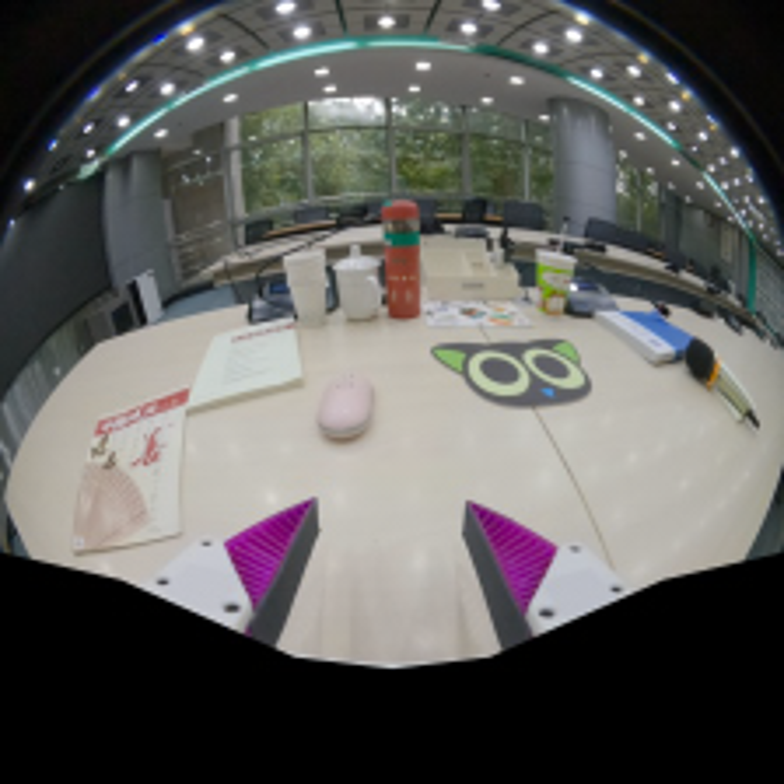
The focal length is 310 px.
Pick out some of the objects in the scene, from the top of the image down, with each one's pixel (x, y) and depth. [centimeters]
red thermos bottle: [400, 222]; 46.8 cm
white paper cup: [302, 267]; 48.9 cm
white ceramic mug: [306, 271]; 49.5 cm
white ceramic mug: [358, 285]; 52.1 cm
white paper cup: [309, 299]; 53.1 cm
colorful sticker sheet: [439, 313]; 59.0 cm
black cat-face mouse pad: [512, 372]; 40.5 cm
pink computer mouse: [344, 411]; 31.6 cm

